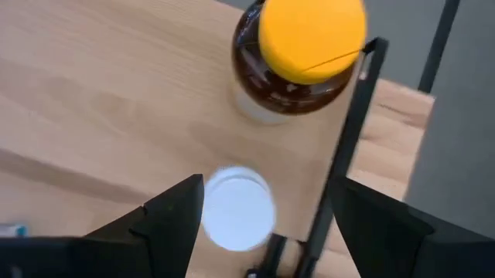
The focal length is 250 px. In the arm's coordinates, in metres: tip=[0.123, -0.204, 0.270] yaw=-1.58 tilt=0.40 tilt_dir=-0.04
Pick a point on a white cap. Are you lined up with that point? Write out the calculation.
White cap: pixel (237, 208)
Going straight down, the gripper lands at: (254, 165)
Error right in the picture ≈ -0.014 m
Error up in the picture ≈ -0.021 m
Picture right, in the arm's axes = (cos(yaw), sin(yaw)) = (cos(-1.58), sin(-1.58)) = (-0.009, -1.000)
Picture up, in the arm's axes = (-sin(yaw), cos(yaw)) = (1.000, -0.009)
Move = error right × picture right + error up × picture up = -0.014 × (-0.009, -1.000) + (-0.021) × (1.000, -0.009) = (-0.021, 0.014) m
Goal = tip + move = (0.123, -0.204) + (-0.021, 0.014) = (0.102, -0.190) m
Distance to move = √((-0.021)² + 0.014²) = 0.025 m
Lined up (within 0.02 m)? 0.025 ≥ 0.02, so no
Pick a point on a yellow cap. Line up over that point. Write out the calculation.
Yellow cap: pixel (312, 38)
Going straight down, the gripper lands at: (254, 165)
Error right in the picture ≈ 0.015 m
Error up in the picture ≈ 0.059 m
Picture right, in the arm's axes = (cos(yaw), sin(yaw)) = (cos(-1.58), sin(-1.58)) = (-0.009, -1.000)
Picture up, in the arm's axes = (-sin(yaw), cos(yaw)) = (1.000, -0.009)
Move = error right × picture right + error up × picture up = 0.015 × (-0.009, -1.000) + 0.059 × (1.000, -0.009) = (0.059, -0.016) m
Goal = tip + move = (0.123, -0.204) + (0.059, -0.016) = (0.182, -0.220) m
Distance to move = √(0.059² + (-0.016)²) = 0.061 m
Lined up before moving (within 0.02 m)? 0.061 ≥ 0.02, so no
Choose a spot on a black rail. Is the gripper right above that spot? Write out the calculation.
Black rail: pixel (344, 147)
Going straight down, the gripper lands at: (254, 165)
Error right in the picture ≈ 0.076 m
Error up in the picture ≈ 0.019 m
Picture right, in the arm's axes = (cos(yaw), sin(yaw)) = (cos(-1.58), sin(-1.58)) = (-0.009, -1.000)
Picture up, in the arm's axes = (-sin(yaw), cos(yaw)) = (1.000, -0.009)
Move = error right × picture right + error up × picture up = 0.076 × (-0.009, -1.000) + 0.019 × (1.000, -0.009) = (0.018, -0.076) m
Goal = tip + move = (0.123, -0.204) + (0.018, -0.076) = (0.141, -0.280) m
Distance to move = √(0.018² + (-0.076)²) = 0.078 m
Lined up (within 0.02 m)? 0.078 ≥ 0.02, so no
